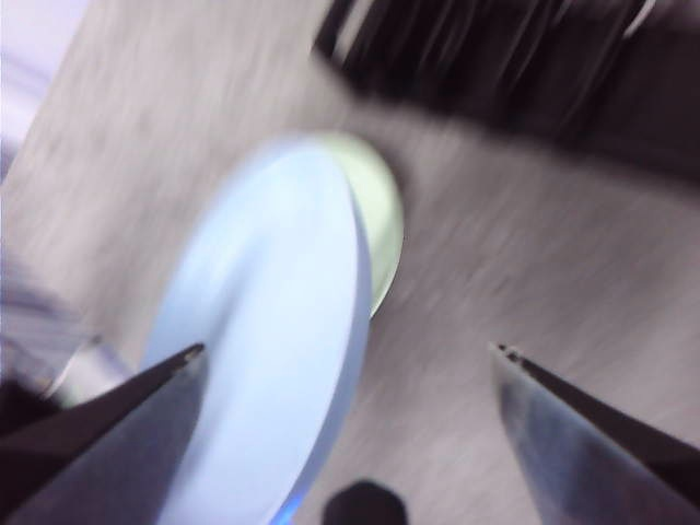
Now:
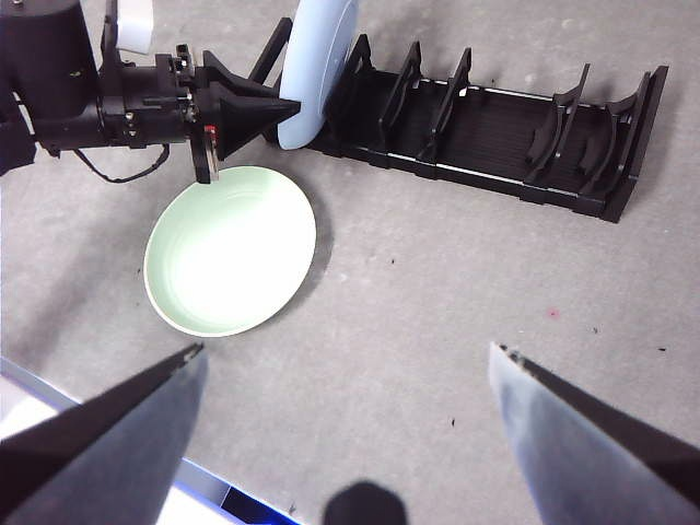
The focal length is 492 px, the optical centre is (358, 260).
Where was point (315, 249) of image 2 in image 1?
[403, 254]
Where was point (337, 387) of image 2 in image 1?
[419, 442]
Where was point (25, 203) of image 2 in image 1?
[117, 172]
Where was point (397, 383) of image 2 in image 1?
[496, 454]
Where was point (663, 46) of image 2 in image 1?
out of view
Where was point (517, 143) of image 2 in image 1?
out of view
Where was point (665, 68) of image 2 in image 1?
out of view
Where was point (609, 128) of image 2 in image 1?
out of view
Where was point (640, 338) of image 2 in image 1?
out of view
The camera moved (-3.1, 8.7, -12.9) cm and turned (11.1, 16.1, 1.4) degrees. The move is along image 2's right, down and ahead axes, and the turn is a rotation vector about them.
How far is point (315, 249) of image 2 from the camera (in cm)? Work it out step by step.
In image 1: (403, 254)
Lens distortion: small
Without the rotation = (403, 254) rotated by (-11.1, -16.1, -1.4) degrees = (264, 352)
Disparity in y = 352 − 249 = 103 px
Pixels from centre = 352 − 260 = 92 px
Depth = (focal length × move down − pixels from centre × move ahead) ÷ disparity = (492 × 8.7 − 92 × (-12.9)) ÷ 103 = (4280.4 − (-1186.8)) ÷ 103 = 5467.2 ÷ 103 = 53.1 cm
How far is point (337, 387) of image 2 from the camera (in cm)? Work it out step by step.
In image 1: (419, 442)
Lens distortion: small
Without the rotation = (419, 442) rotated by (-11.1, -16.1, -1.4) degrees = (285, 562)
Disparity in y = 562 − 387 = 175 px
Pixels from centre = 562 − 260 = 302 px
Depth = (focal length × move down − pixels from centre × move ahead) ÷ disparity = (492 × 8.7 − 302 × (-12.9)) ÷ 175 = (4280.4 − (-3895.8)) ÷ 175 = 8176.2 ÷ 175 = 46.7 cm
